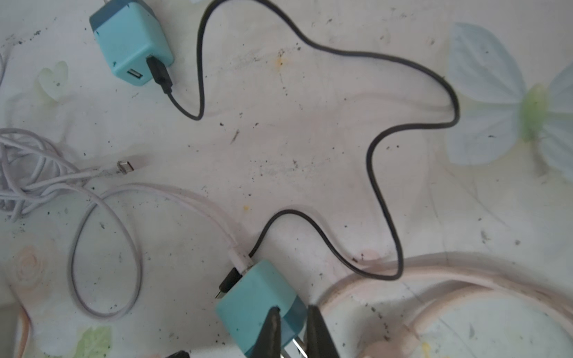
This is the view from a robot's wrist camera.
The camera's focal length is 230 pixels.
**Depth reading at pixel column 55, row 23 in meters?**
0.220 m.

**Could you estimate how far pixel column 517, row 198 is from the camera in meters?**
0.134 m.

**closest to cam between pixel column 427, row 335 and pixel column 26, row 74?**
Pixel column 427, row 335.

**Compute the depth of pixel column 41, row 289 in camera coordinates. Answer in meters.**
0.208 m.

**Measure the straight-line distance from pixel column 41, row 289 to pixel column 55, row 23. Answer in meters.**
0.223 m.

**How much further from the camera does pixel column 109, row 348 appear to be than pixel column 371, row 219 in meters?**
0.039 m.

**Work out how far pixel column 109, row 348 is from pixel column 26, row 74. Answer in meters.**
0.241 m.

